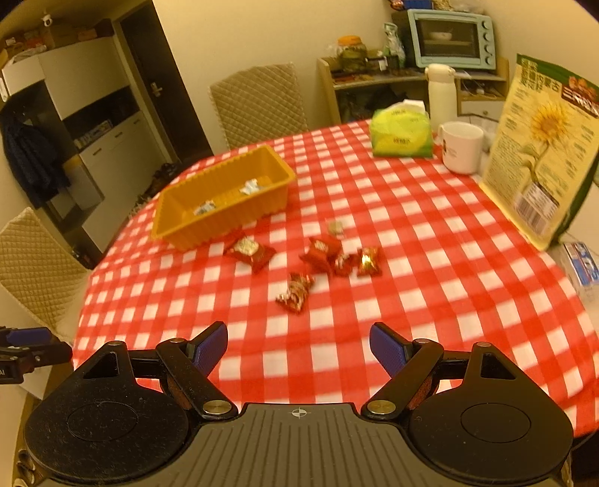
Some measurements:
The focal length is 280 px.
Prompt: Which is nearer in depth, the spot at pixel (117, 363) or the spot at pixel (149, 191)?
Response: The spot at pixel (117, 363).

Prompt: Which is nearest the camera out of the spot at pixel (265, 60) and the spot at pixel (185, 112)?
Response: The spot at pixel (265, 60).

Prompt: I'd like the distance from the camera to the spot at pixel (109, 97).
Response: 2.069 m.

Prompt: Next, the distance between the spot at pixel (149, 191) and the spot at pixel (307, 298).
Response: 2.895 m.

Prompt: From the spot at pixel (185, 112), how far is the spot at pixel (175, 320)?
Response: 3.208 m.

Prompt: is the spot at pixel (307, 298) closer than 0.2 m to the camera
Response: No.

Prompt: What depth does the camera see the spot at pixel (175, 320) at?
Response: 0.378 m.

